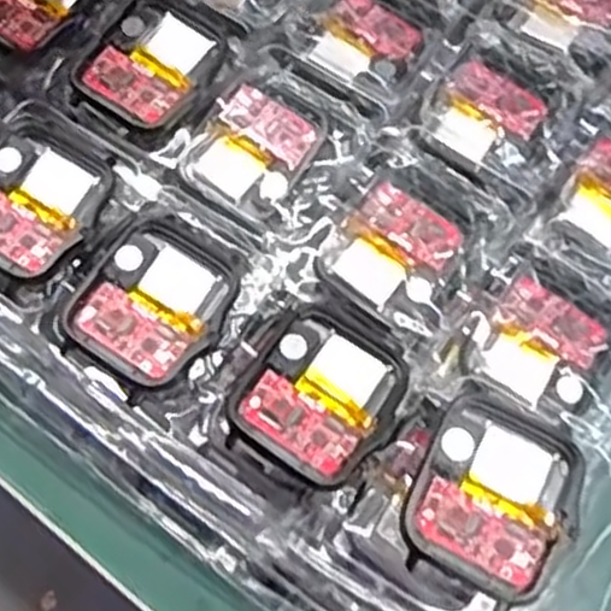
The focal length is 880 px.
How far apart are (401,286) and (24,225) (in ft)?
0.36

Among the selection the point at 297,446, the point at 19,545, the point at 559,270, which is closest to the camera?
the point at 297,446

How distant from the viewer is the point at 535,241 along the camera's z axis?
0.867 feet

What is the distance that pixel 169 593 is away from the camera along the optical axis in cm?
29.1

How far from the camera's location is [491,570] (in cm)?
22.6

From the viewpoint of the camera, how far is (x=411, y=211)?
26.6 cm

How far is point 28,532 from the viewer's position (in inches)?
39.24

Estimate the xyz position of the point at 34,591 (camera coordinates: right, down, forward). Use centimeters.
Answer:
(-28.3, 29.0, 95.9)

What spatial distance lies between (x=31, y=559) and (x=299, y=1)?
2.765 ft

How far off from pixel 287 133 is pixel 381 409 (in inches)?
3.54

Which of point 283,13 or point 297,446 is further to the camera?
point 283,13

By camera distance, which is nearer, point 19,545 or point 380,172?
point 380,172

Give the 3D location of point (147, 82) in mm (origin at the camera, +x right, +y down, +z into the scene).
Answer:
(-49, -69, 262)

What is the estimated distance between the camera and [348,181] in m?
0.27

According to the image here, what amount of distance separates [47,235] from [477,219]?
12.7 cm

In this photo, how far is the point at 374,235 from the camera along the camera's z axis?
26.6 cm

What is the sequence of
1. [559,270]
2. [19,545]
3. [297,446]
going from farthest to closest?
1. [19,545]
2. [559,270]
3. [297,446]

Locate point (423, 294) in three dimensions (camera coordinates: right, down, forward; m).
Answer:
(0.034, -0.004, 0.260)

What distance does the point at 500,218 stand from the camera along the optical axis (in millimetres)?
265

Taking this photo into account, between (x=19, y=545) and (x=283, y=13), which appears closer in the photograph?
(x=283, y=13)

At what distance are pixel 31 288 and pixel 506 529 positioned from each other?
139 mm

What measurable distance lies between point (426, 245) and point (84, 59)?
0.393ft

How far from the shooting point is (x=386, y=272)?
26.4 cm
